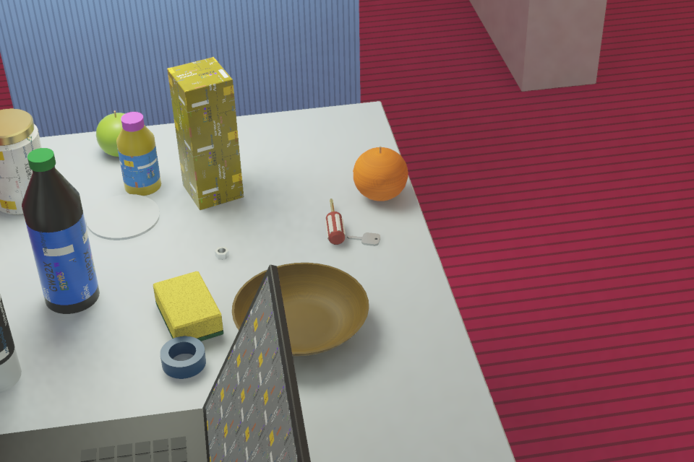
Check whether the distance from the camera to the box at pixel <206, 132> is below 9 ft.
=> Yes
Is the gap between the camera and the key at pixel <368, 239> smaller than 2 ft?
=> No
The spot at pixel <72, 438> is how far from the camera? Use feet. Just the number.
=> 4.0
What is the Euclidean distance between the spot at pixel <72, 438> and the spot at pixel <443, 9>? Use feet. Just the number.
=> 7.9
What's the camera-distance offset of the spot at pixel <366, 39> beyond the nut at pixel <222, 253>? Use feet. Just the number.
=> 5.8
